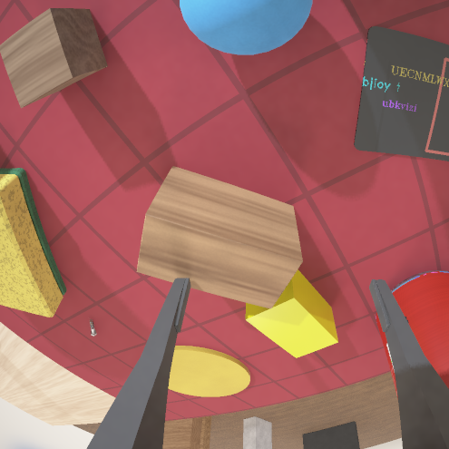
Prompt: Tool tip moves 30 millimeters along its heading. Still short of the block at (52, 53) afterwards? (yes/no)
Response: No

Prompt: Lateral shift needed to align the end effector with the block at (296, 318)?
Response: Right: 10 millimeters

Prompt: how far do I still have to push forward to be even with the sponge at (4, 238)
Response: 12 millimeters

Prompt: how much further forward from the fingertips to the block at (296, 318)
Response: 15 millimeters

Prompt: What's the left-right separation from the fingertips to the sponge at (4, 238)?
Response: Left: 143 millimeters

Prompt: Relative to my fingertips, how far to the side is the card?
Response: Right: 66 millimeters

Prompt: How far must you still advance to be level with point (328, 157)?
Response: 41 millimeters

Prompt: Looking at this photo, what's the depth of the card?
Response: 103 millimeters

